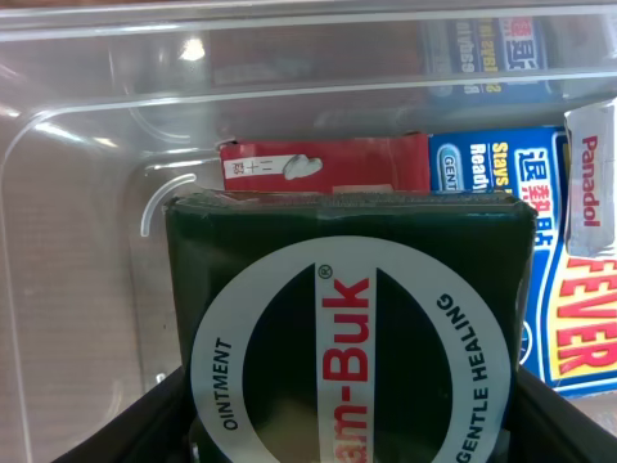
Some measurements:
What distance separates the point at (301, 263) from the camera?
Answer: It's roughly 6.8 centimetres from the lens.
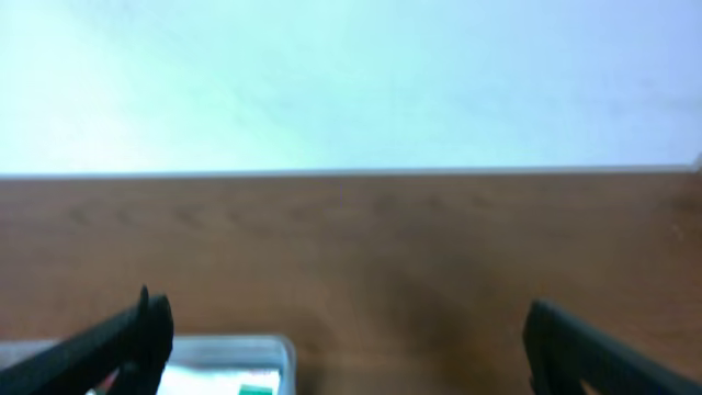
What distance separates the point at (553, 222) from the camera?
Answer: It's roughly 54.8 centimetres from the lens.
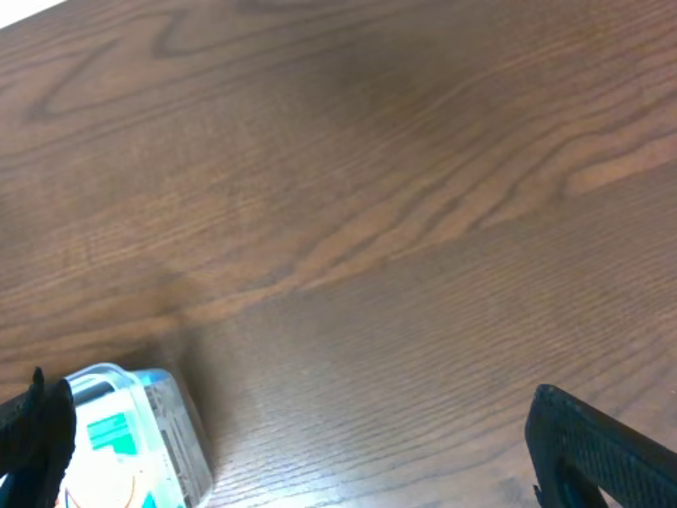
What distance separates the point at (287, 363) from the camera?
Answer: It's roughly 36.4 centimetres from the lens.
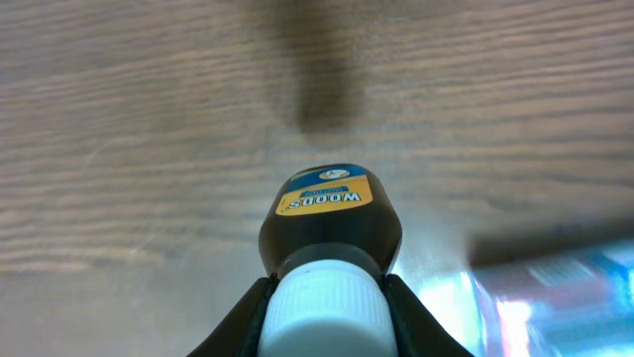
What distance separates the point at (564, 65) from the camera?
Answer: It's roughly 20.1 centimetres from the lens.
